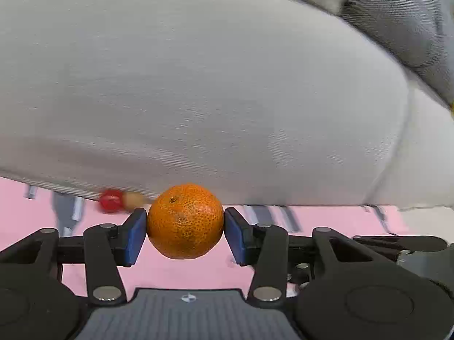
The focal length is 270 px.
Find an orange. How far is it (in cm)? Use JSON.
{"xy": [185, 217], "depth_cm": 13.2}
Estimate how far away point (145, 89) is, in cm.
29.6
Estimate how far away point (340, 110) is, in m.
0.361
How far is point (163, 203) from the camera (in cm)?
13.9
